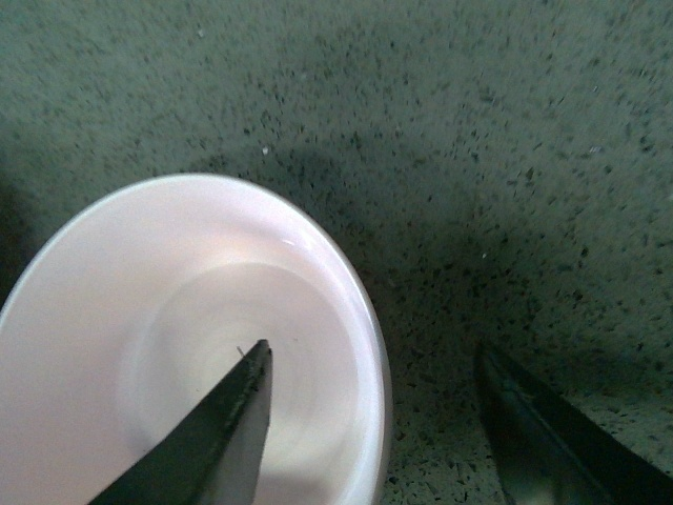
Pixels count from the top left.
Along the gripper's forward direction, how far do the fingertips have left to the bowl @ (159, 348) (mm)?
approximately 38 millimeters

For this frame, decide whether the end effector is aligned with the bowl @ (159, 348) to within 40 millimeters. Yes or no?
no

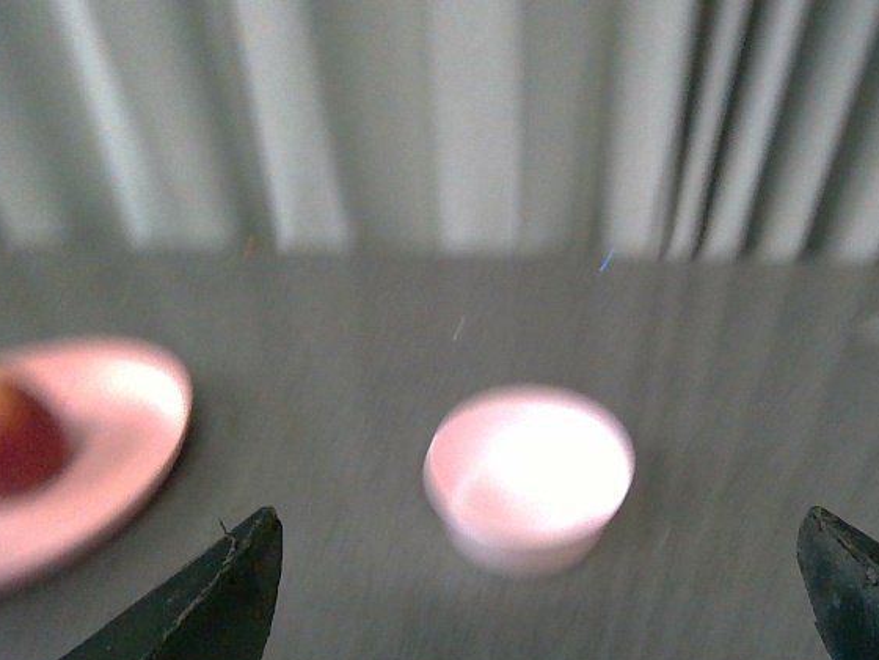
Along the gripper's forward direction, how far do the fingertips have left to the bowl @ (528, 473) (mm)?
approximately 259 millimeters

